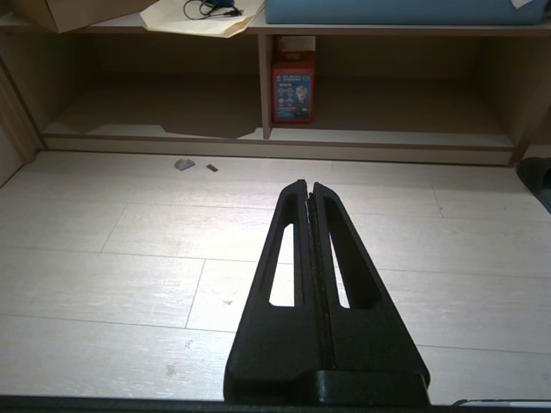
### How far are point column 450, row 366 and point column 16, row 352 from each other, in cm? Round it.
92 centimetres

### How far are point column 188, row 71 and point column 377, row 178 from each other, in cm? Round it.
94 centimetres

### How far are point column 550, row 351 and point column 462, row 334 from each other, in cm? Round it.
17 centimetres

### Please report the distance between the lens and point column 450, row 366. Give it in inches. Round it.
30 inches

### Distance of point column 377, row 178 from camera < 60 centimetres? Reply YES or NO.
NO

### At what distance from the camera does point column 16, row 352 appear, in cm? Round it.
80 centimetres

